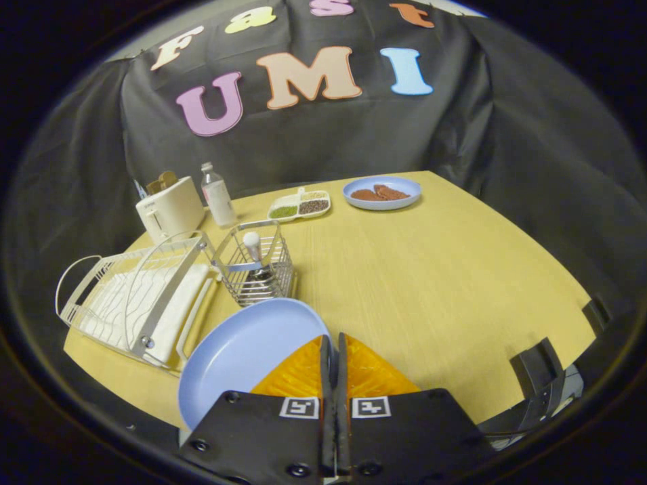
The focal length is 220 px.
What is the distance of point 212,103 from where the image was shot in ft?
2.019

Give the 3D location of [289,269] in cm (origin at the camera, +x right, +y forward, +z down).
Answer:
(-5.1, 32.4, 4.6)

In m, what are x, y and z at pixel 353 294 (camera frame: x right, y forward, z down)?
(0.040, 0.289, 0.081)

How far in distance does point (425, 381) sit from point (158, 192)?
72.4 cm

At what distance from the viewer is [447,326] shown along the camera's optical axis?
0.214 metres

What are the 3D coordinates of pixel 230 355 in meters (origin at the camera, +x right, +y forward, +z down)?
(-0.101, 0.191, 0.135)

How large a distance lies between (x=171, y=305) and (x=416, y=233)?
1.476ft

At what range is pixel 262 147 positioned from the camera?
2.415 feet

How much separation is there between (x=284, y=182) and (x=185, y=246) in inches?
21.57

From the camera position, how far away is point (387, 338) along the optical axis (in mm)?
223

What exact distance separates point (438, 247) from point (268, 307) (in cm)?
28.0

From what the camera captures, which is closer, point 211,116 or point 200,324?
point 200,324

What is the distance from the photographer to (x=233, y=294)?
0.886ft

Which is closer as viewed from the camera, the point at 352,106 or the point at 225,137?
the point at 352,106

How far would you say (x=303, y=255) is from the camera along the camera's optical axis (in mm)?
387

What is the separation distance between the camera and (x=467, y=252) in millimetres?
306

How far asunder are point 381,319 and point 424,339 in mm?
61

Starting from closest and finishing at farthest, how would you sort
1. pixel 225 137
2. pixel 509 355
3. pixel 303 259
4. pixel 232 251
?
pixel 509 355, pixel 303 259, pixel 232 251, pixel 225 137

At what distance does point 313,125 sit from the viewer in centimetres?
68.2

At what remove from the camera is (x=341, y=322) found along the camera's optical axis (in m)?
0.256

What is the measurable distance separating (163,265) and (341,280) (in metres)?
0.447

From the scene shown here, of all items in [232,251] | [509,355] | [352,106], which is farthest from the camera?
[352,106]

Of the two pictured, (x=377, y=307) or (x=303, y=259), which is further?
(x=303, y=259)
